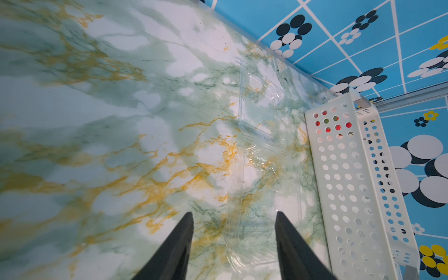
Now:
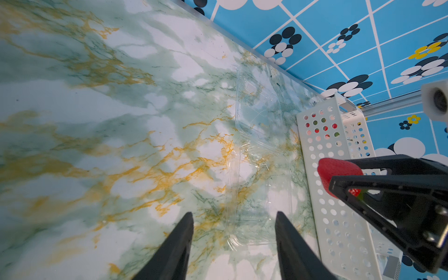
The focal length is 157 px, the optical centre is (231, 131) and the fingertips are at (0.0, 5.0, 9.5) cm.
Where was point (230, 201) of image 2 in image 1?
[232, 210]
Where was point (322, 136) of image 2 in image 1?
[334, 136]
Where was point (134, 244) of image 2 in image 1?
[120, 268]
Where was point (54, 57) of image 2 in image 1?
[21, 49]
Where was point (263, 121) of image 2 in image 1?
[269, 120]
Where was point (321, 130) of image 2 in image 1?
[332, 129]
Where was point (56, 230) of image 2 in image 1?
[21, 259]
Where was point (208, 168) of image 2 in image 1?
[207, 174]
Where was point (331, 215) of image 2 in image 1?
[344, 223]
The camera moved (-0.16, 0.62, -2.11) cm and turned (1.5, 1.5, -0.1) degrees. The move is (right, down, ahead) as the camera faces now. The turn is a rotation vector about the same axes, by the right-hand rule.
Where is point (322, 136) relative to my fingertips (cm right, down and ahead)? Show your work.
Match in image 1: (334, 136)
Lens distortion: small
Corrected for the turn = (334, 136) rotated by (-1.5, -1.5, 0.1) degrees = (328, 140)
Disparity in x = 328 - 322 = 6 px, too small to triangulate
Depth by eye: about 29.3 cm
Right of the camera = (x - centre x) * depth / focal length = (322 - 231) * 29.3 / 157 = 17.0 cm
Down from the camera = (y - centre y) * depth / focal length = (136 - 131) * 29.3 / 157 = 0.9 cm
From the fingertips = (right, down, depth) - fingertips = (17.0, 0.9, 29.3) - (0.0, 5.0, 9.5) = (17.0, -4.1, 19.8) cm
Is that point where the fingertips would close? no
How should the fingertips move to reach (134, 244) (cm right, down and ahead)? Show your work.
Match in image 1: (120, 268)
Lens distortion: small
Corrected for the turn = (120, 268) rotated by (-1.5, -1.5, 0.1) degrees = (111, 278)
Disparity in y = 278 - 244 = 34 px
Pixels from centre = 278 - 131 = 147 px
Depth = (focal length * move down - pixels from centre * move ahead) / disparity = (157 * 0.62 - 147 * (-2.11)) / 34 = (97.34 - (-310.17)) / 34 = 407.51 / 34 = 12.0 cm
Right of the camera: about -7.5 cm
Down from the camera: about 8.1 cm
From the fingertips = (right, down, depth) - fingertips = (-7.5, 8.1, 12.0) - (0.0, 5.0, 9.5) = (-7.5, 3.1, 2.5) cm
Is that point where the fingertips would close? no
